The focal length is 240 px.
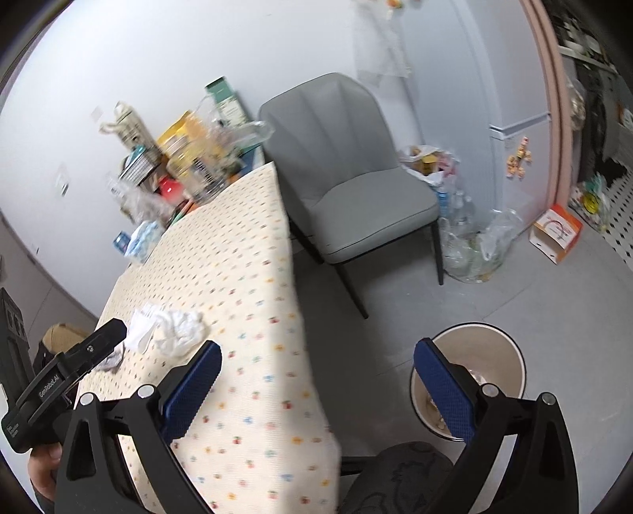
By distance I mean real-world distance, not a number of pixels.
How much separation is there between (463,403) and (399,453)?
32.8cm

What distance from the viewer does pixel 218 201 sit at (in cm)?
58.3

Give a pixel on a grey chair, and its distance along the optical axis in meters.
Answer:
(348, 174), 0.974 meters

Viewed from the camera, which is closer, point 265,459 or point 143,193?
point 265,459

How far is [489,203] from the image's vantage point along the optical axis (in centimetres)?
80.6

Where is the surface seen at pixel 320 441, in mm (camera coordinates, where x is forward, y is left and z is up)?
(165, -3, -141)

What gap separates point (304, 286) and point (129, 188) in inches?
38.74

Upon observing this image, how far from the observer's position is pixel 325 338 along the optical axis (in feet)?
3.500

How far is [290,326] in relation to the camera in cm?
24.6

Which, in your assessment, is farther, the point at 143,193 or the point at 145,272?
the point at 143,193

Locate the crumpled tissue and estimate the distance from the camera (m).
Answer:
[178,326], 0.258 m

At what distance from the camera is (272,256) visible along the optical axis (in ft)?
1.024

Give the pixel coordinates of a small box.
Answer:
(558, 233)

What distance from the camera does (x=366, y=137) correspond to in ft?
2.766

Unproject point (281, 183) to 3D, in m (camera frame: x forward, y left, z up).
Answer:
(0.914, 0.139, 0.348)

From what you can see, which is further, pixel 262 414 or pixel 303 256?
pixel 303 256

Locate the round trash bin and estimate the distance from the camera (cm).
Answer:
(503, 348), 37.9 cm

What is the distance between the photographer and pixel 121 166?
0.770 metres

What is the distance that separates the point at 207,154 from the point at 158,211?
1.021 ft

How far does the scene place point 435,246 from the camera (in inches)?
32.10

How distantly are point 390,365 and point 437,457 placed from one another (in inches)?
24.40
